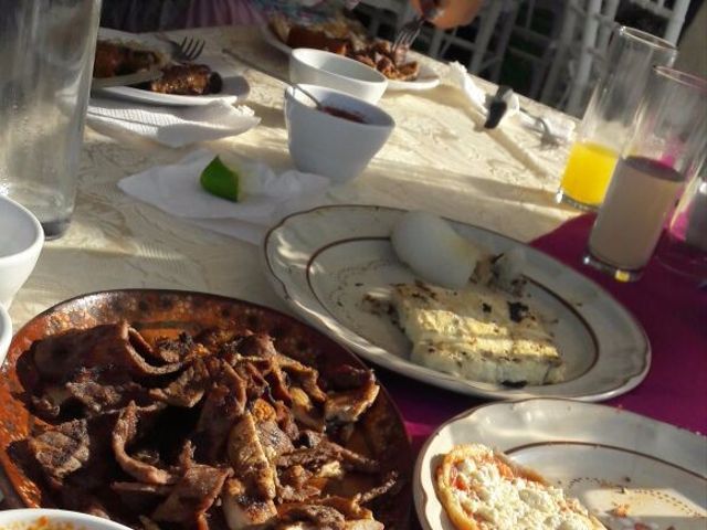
the clear glass tumbler @ [610, 115] compared to the grilled cheese slice @ [476, 335], nearer: grilled cheese slice
the plate with food @ [455, 305] camera depth (m): 0.978
range to the white plate @ [369, 265] (m): 1.038
